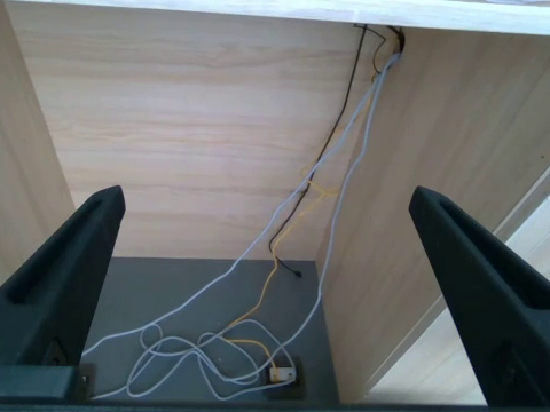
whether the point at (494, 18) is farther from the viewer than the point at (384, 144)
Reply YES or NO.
NO
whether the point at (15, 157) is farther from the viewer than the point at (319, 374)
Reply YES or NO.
NO
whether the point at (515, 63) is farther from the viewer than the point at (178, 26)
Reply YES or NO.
NO
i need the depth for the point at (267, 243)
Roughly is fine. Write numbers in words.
One thousand one hundred seventy millimetres
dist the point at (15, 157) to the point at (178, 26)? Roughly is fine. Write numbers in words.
Three hundred ninety-six millimetres
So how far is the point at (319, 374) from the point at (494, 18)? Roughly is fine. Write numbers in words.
Nine hundred forty-six millimetres
